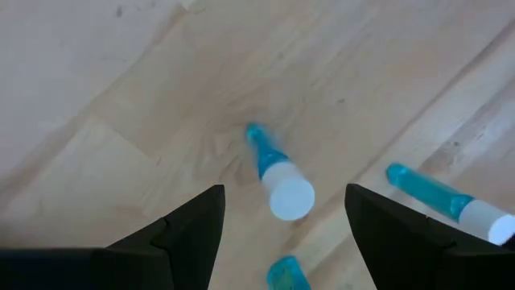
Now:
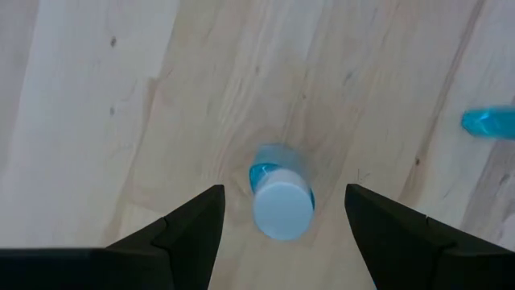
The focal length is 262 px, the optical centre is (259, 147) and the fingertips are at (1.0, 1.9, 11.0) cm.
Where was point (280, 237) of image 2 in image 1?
[285, 218]
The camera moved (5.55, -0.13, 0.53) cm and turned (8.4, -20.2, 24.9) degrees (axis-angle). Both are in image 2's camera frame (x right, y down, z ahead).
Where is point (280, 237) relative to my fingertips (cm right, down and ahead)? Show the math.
Match in image 1: (285, 218)
Lens distortion: small
Without the rotation = (285, 218) rotated by (-8.4, 20.2, -24.9) degrees = (431, 229)
Parallax in x = 431 - 280 = 151 px
Pixels from centre = 431 - 259 = 172 px
Depth = (focal length * move right - pixels from centre * move ahead) / parallax = (262 * 5.55 - 172 * 0.53) / 151 = (1454.1 - 91.16) / 151 = 1362.94 / 151 = 9.0 cm
Right of the camera = (x - centre x) * depth / focal length = (280 - 259) * 9.0 / 262 = 0.7 cm
Down from the camera = (y - centre y) * depth / focal length = (237 - 147) * 9.0 / 262 = 3.1 cm
From the fingertips = (right, down, depth) - fingertips = (0.7, 3.1, 9.0) - (1.0, 1.9, 11.0) = (-0.3, 1.2, -2.0) cm
Would the fingertips close on that exact spot? yes
